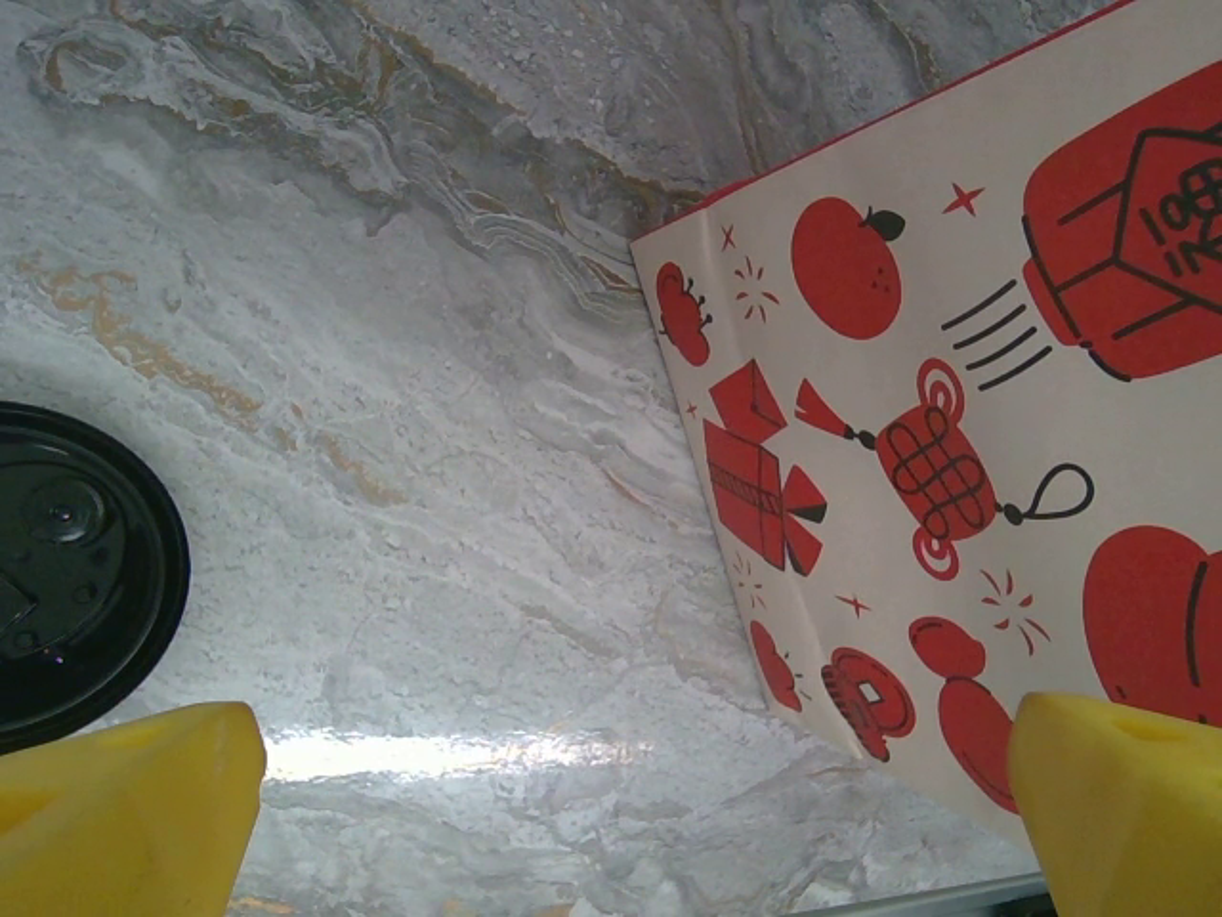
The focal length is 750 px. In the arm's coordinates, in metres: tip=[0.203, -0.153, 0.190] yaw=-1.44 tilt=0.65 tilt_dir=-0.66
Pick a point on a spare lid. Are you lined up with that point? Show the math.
Spare lid: at (58, 574)
Spot straight below the gripper: (379, 561)
Gap right in the image ≈ -0.088 m
Gap up in the image ≈ 0.003 m
Image right, in the arm's axes = (cos(yaw), sin(yaw)) = (cos(-1.44), sin(-1.44)) = (0.130, -0.991)
Image up, in the arm's axes = (-sin(yaw), cos(yaw)) = (0.991, 0.130)
Move = gap right × image right + gap up × image up = -0.088 × (0.130, -0.991) + 0.003 × (0.991, 0.130) = (-0.008, 0.088) m
New position = tip + move = (0.203, -0.153) + (-0.008, 0.088) = (0.195, -0.065) m
Length of the move = √((-0.008)² + 0.088²) = 0.088 m
Lined up (within 0.02 m)? 0.088 ≥ 0.02, so no
